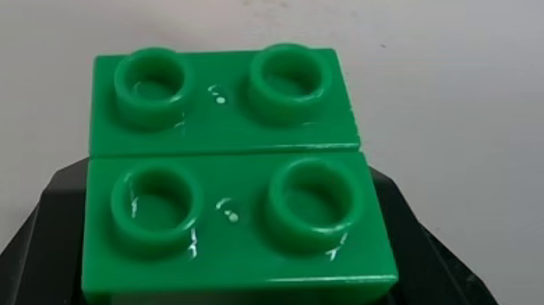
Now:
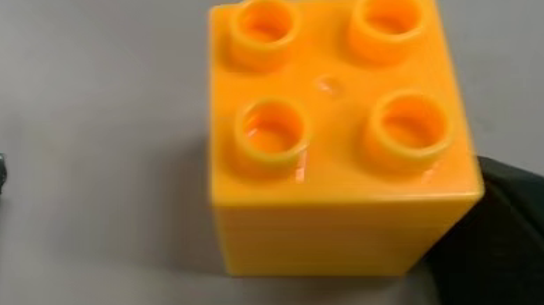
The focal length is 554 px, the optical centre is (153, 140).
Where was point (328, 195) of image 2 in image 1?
moved
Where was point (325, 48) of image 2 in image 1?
moved
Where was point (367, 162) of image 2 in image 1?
moved
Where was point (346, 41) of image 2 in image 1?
moved
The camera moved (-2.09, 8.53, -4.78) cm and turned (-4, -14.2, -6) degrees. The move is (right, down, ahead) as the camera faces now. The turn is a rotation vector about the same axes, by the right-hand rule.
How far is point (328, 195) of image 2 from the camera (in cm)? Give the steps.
In image 1: it moved, so can't triangulate
Estimated depth ≈ 7.0 cm
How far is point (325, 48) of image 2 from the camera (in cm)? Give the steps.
In image 1: it moved, so can't triangulate
Estimated depth ≈ 8.0 cm
